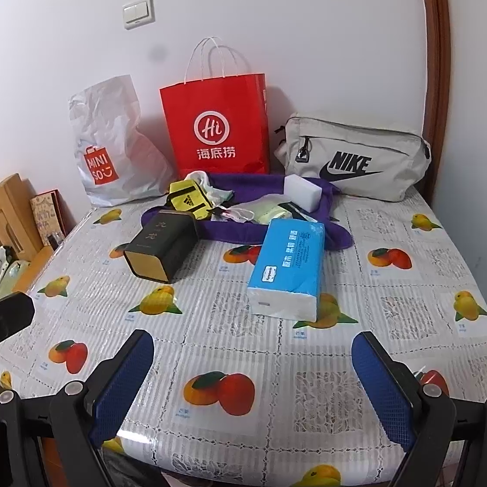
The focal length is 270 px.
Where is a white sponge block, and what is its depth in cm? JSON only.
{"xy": [299, 191], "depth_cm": 52.2}
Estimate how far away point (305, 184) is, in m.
0.511
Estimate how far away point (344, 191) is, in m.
0.582
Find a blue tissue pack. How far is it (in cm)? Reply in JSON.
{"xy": [285, 281], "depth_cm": 32.7}
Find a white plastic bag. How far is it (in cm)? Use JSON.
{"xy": [122, 167], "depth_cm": 54.6}
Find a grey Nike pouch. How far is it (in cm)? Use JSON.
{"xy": [369, 161], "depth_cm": 52.6}
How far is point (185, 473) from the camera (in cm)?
22.1
